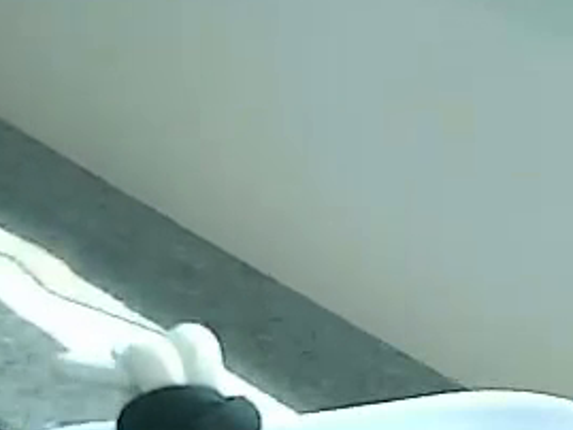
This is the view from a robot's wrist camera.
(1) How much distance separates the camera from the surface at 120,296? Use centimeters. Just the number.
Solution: 54.9
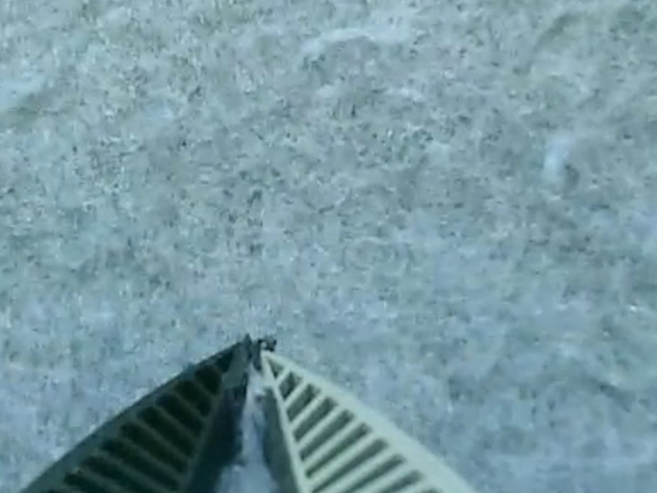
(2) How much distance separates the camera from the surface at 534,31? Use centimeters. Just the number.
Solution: 13.7
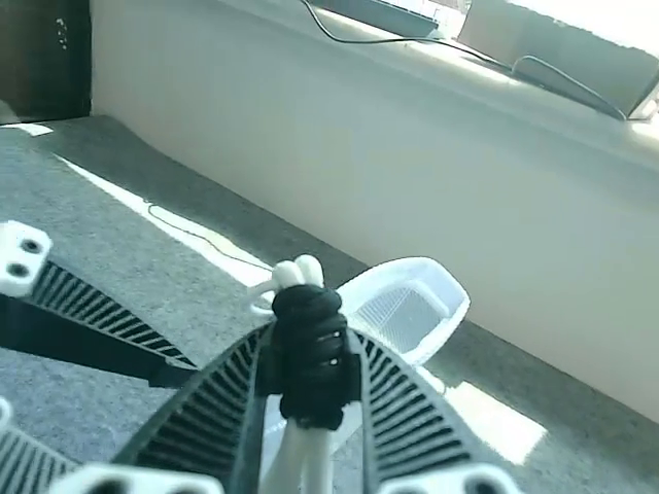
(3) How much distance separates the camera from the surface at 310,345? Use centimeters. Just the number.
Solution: 11.6
